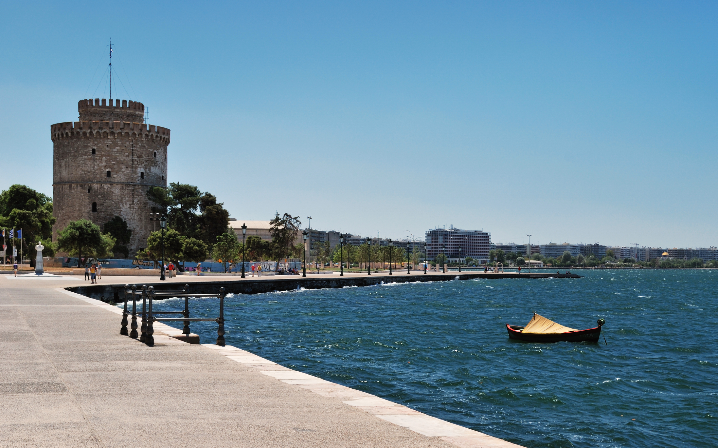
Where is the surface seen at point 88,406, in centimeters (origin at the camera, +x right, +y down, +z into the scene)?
(-295, 199, 682)

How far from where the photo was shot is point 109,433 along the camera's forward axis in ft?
18.8

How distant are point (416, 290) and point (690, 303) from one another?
2526 cm

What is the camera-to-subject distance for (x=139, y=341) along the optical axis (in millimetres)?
12508

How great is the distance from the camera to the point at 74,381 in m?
8.19

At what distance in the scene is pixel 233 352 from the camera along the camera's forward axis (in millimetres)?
12008

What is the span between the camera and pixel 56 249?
71.3m

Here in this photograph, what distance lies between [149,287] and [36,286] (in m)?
21.8

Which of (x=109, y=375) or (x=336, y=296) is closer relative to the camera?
(x=109, y=375)

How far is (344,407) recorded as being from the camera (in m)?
7.31

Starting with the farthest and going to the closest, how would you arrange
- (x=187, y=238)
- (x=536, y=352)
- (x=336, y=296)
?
(x=187, y=238) → (x=336, y=296) → (x=536, y=352)

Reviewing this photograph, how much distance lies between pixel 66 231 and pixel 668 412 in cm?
6375

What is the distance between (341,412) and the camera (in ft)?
23.0

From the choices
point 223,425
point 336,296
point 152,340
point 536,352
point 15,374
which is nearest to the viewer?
point 223,425

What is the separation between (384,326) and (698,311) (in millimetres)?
29101

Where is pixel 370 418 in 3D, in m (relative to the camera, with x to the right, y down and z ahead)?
(0.13, 2.11, 6.80)

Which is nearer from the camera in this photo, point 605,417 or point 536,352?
point 605,417

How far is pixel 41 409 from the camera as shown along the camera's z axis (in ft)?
21.7

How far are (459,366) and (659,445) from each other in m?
7.60

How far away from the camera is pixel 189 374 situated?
9.17 m

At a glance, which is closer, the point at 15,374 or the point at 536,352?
the point at 15,374

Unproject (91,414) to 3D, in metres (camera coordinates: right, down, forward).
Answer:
(-2.77, 1.96, 6.46)

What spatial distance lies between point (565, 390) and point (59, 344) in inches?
474
